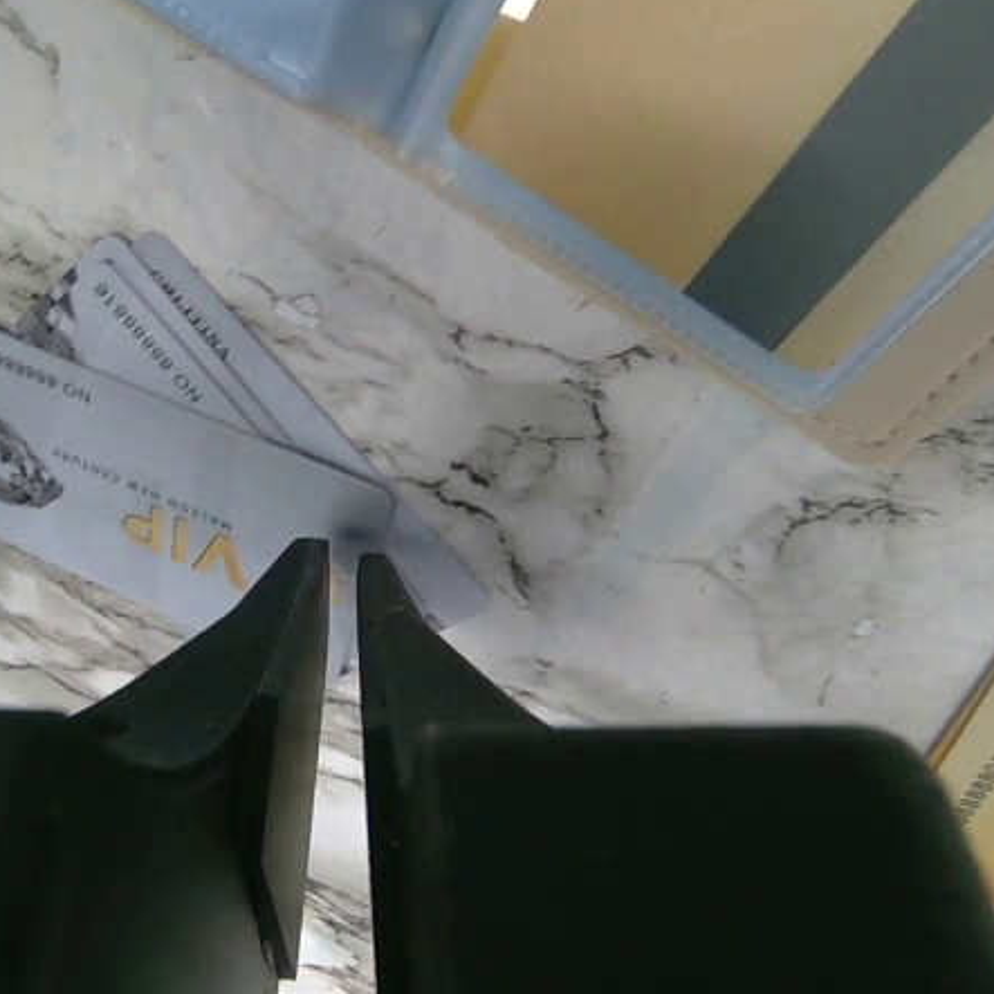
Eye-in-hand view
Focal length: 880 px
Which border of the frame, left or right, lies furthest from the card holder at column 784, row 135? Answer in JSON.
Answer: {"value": "left"}
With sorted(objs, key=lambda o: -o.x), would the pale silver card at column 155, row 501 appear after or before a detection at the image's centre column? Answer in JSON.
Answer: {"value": "after"}
